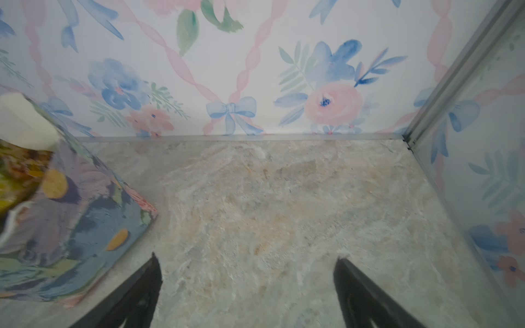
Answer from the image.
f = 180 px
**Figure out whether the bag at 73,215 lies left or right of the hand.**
left

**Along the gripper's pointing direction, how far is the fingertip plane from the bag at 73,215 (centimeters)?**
approximately 10.9 centimeters

